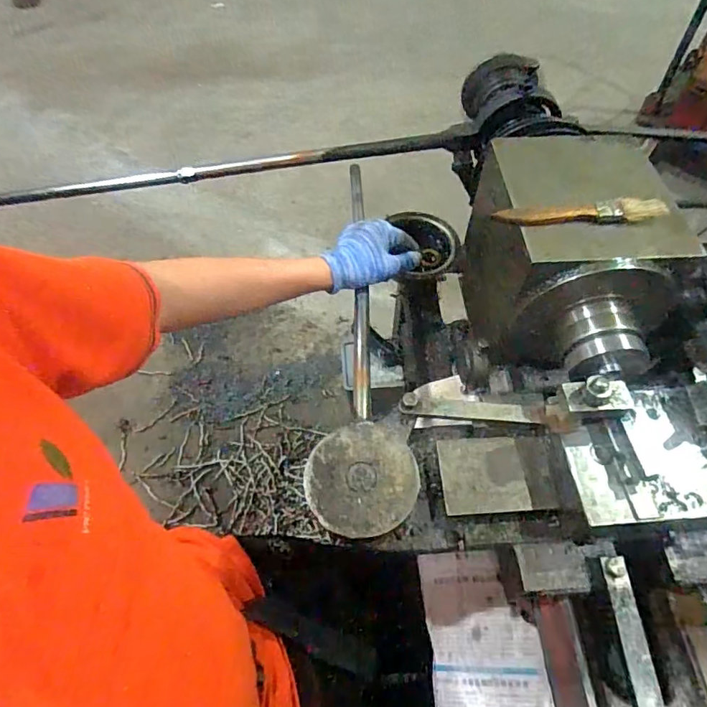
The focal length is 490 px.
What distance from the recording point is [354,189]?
0.674m

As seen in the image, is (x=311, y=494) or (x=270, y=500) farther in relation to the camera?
(x=270, y=500)

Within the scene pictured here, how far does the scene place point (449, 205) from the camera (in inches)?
29.29

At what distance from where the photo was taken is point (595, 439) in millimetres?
421

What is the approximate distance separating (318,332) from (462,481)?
1183mm

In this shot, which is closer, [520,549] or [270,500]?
[520,549]

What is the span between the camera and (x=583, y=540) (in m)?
0.434

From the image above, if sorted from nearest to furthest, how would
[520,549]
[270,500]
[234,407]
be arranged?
[520,549]
[270,500]
[234,407]

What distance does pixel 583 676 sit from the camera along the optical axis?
407 millimetres

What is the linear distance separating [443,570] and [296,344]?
109.8 cm

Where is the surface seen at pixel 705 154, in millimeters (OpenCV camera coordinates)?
(486, -274, 639)

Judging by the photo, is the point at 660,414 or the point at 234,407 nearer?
the point at 660,414

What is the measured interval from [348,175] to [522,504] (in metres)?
0.469

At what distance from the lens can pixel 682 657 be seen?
1.387 feet

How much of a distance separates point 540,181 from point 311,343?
1.099 m

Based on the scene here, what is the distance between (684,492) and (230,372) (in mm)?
1284

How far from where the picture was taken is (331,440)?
0.456 m

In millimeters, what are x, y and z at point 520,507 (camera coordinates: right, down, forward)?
(146, 134, 433)

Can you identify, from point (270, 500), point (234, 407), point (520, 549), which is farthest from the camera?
point (234, 407)

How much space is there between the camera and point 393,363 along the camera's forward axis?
29.63 inches

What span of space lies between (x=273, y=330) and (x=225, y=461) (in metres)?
0.443

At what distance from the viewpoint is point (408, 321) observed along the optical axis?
2.467 feet

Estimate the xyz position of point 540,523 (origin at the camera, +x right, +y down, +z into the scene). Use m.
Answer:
(0.165, 0.150, 0.439)
